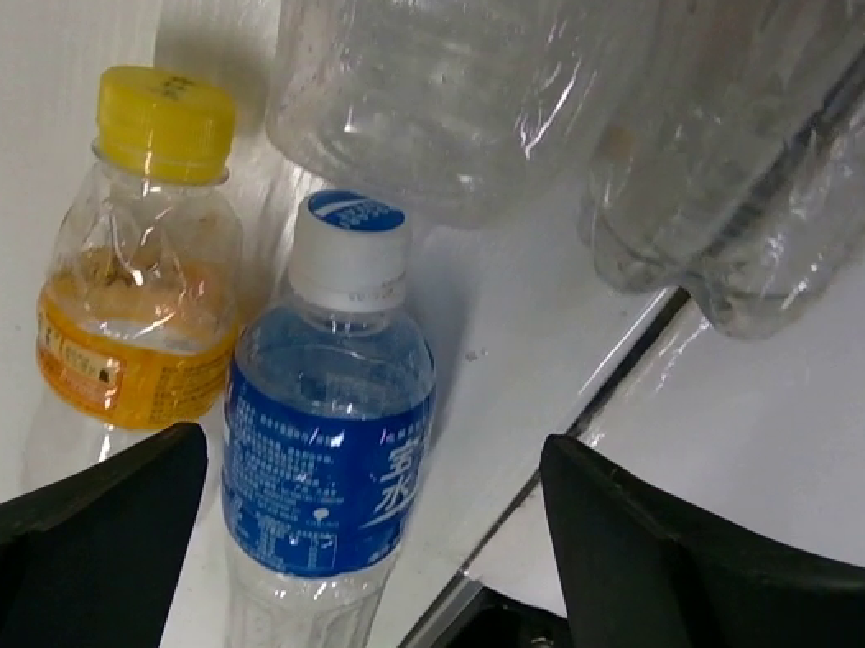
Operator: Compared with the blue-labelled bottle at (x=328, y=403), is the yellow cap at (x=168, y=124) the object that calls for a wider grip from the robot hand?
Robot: no
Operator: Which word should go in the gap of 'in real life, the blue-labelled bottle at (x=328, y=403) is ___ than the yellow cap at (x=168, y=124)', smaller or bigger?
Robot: bigger
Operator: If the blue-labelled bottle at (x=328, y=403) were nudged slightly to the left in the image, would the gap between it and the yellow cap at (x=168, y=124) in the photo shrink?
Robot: yes
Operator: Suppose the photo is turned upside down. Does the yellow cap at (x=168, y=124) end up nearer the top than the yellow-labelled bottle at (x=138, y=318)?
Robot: no
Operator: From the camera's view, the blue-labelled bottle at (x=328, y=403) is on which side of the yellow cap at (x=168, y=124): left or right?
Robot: right
